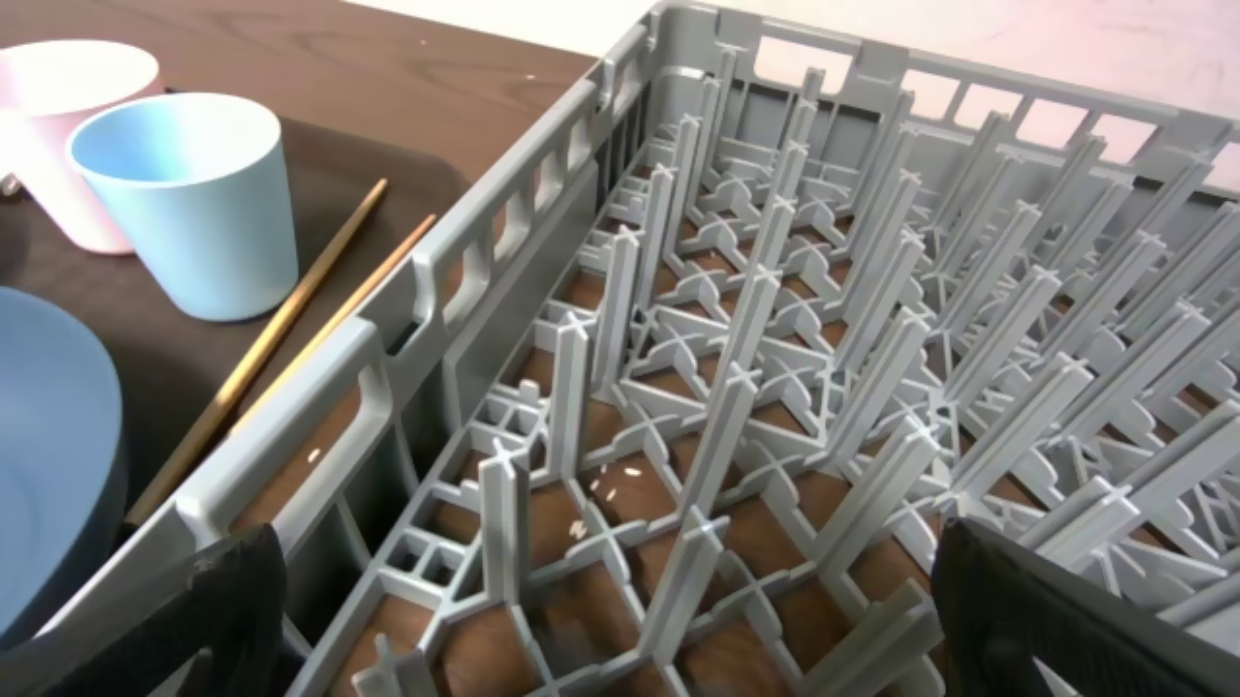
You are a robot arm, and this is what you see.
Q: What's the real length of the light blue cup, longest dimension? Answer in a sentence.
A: Lengthwise, the light blue cup comes in at around 9.8 cm.
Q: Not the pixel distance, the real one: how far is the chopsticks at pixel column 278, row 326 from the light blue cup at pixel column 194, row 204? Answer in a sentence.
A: The segment joining the chopsticks and the light blue cup has a length of 6.7 cm.
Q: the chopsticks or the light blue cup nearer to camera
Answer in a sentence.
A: In the depth comparison of the chopsticks and the light blue cup, the closer one is the light blue cup.
